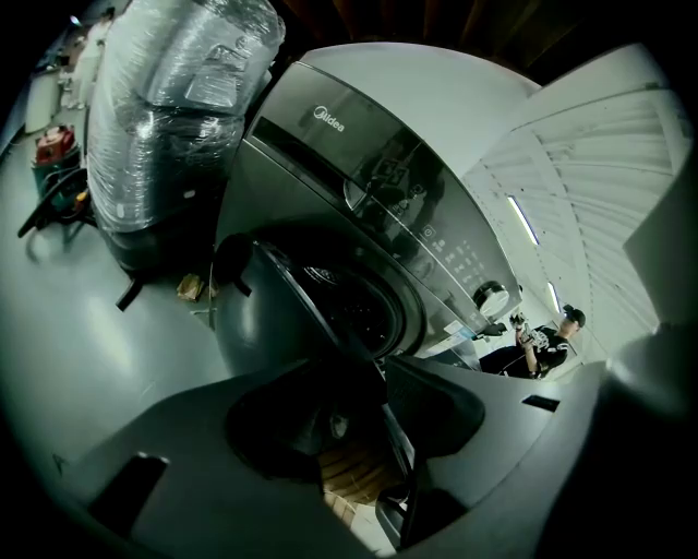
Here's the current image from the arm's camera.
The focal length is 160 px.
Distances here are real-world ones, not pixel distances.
Query: What distance is there between the point at (500, 295) and the point at (362, 212)?
Result: Roughly 0.27m.
Query: The point at (225, 185) is how far from the camera?
Result: Roughly 0.21m.
Query: Say the depth of the point at (387, 225).
Result: Roughly 0.20m.
